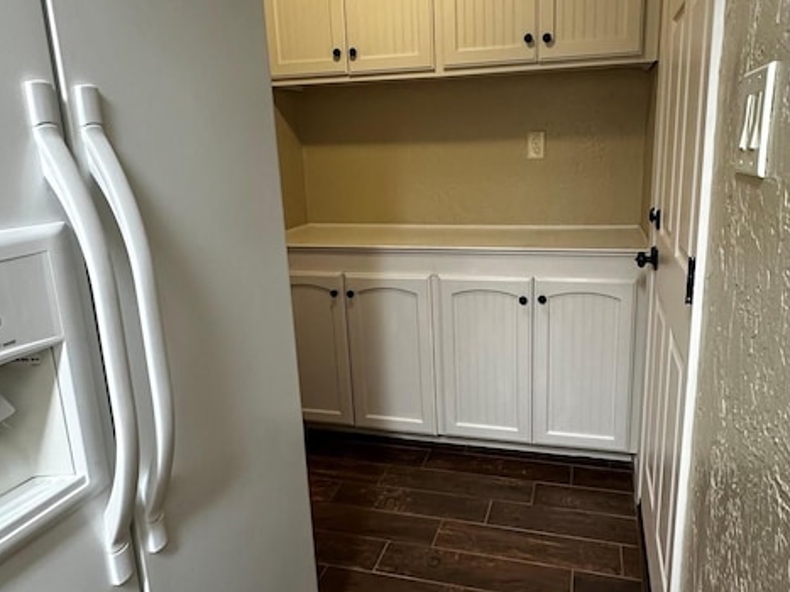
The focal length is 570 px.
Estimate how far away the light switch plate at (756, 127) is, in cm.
74.0
